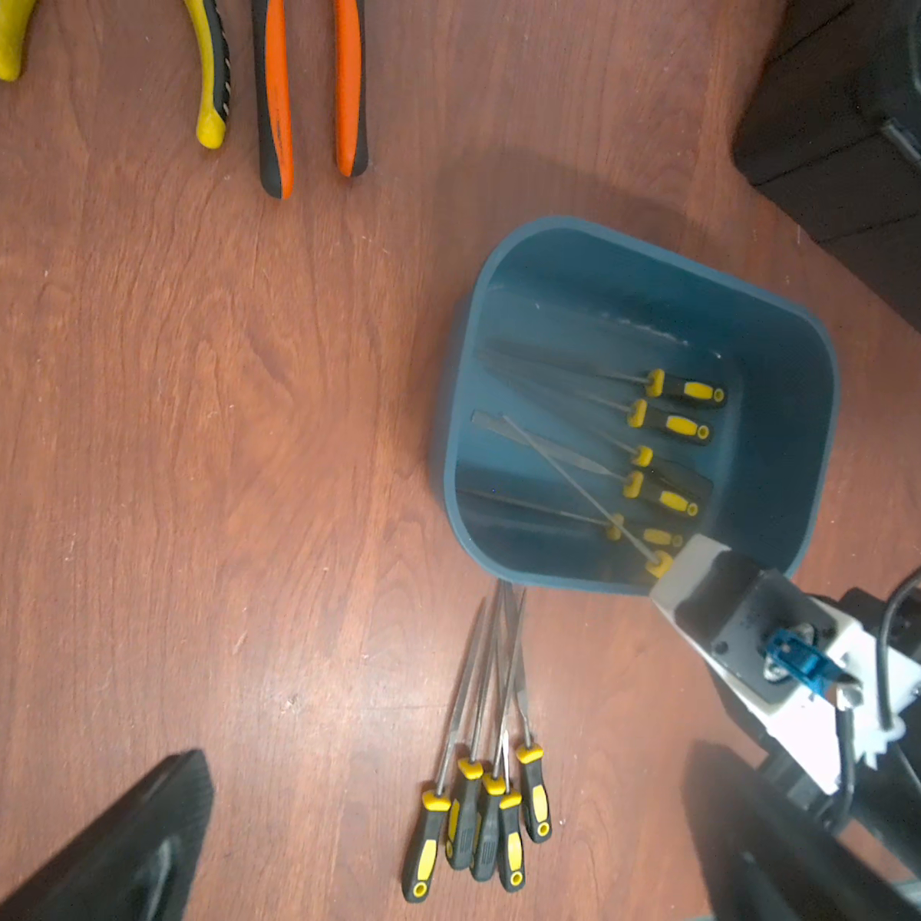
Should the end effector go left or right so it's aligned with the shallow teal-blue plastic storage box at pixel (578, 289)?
Right.
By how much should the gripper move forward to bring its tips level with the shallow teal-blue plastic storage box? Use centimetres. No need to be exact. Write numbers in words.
Twenty-six centimetres.
